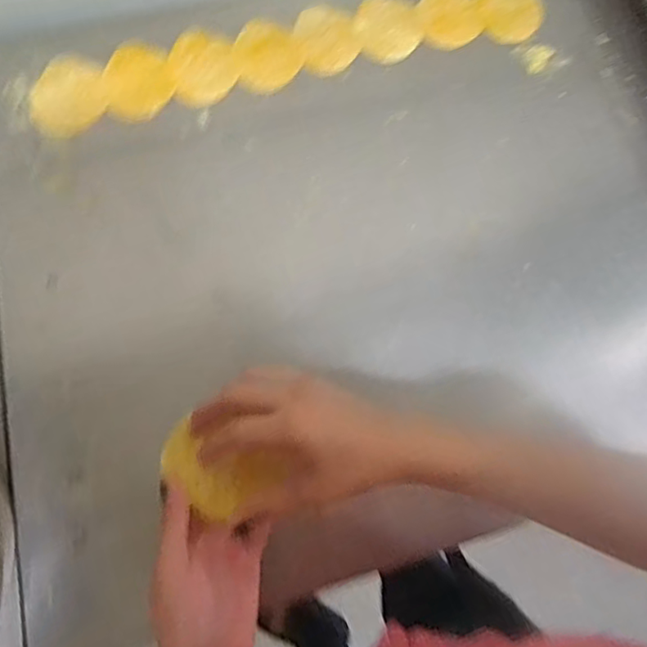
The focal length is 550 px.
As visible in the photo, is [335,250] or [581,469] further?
[335,250]

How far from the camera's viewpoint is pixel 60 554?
503mm

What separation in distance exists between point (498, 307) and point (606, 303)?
0.107m

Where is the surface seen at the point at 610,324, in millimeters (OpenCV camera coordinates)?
(283, -3, 550)

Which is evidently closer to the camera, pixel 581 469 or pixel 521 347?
pixel 581 469

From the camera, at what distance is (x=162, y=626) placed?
36.5 centimetres

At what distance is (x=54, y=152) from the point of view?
21.37 inches

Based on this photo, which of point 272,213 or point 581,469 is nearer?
point 581,469

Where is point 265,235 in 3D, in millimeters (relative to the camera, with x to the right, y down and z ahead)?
(-59, -92, 554)

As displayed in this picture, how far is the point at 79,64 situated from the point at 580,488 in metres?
0.603

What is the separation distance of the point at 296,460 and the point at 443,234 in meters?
0.296

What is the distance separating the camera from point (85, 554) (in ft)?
1.657

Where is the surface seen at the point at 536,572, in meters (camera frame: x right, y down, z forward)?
(0.207, 0.233, 0.593)

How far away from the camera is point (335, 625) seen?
4.035ft

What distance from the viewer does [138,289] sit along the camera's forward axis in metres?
0.545

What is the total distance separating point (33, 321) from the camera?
1.719ft

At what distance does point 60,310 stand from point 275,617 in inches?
34.28

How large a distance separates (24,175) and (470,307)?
0.464 meters

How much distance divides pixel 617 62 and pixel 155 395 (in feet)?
2.012

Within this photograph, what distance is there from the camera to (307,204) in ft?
1.830

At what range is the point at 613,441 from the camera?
53.7 centimetres
